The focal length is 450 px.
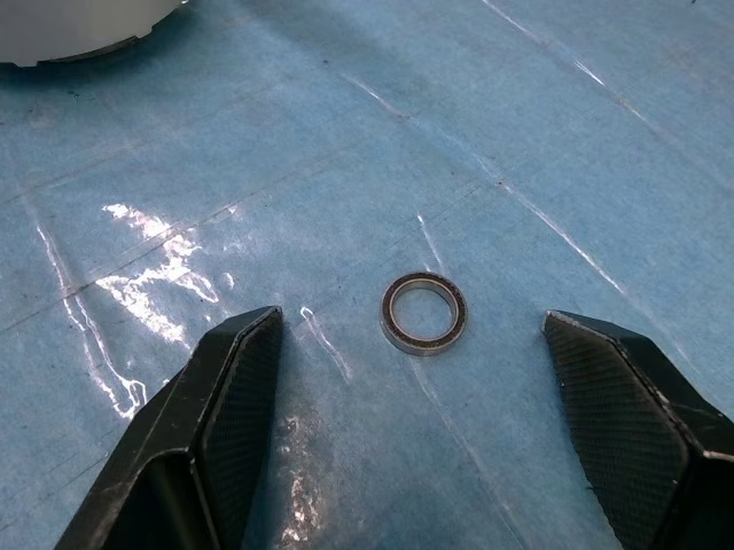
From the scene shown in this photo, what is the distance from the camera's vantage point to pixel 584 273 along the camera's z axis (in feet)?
0.40

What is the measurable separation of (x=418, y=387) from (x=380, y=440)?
15 millimetres

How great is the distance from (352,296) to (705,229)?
10.6 centimetres

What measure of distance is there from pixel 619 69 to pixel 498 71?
0.05m

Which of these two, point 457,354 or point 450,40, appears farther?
point 450,40

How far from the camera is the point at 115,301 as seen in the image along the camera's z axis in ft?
0.37

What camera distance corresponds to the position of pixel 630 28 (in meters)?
0.18

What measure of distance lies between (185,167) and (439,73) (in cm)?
9.4

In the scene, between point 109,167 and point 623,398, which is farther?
point 109,167

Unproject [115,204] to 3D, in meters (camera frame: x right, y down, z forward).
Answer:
(-0.069, -0.020, 0.125)

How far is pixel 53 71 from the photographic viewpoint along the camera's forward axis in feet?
0.49

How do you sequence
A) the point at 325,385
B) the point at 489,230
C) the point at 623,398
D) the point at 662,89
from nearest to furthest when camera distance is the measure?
the point at 623,398 → the point at 325,385 → the point at 489,230 → the point at 662,89

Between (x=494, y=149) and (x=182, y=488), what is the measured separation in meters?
0.13

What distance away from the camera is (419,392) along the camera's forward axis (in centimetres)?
10.3

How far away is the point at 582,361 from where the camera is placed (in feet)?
0.28

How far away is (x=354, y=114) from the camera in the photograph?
0.487 ft

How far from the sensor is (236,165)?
13.5 centimetres

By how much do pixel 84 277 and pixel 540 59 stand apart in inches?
6.74

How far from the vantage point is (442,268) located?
120 millimetres

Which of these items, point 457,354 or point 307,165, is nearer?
point 457,354

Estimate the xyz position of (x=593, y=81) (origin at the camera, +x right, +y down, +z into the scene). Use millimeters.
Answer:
(85, -72, 165)

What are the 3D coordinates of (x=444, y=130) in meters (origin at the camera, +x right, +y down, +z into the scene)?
(0.027, -0.048, 0.147)

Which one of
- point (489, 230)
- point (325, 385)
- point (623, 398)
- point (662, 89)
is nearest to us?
point (623, 398)
